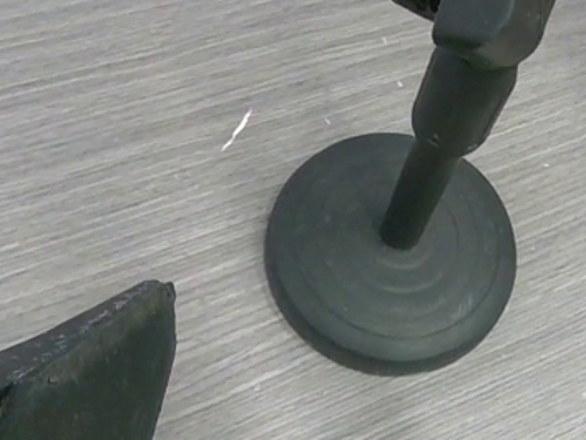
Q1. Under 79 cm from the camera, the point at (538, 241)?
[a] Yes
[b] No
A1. a

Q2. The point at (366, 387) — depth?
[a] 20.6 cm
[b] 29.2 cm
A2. b

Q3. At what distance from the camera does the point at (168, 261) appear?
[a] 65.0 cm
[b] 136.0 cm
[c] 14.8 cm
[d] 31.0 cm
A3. d

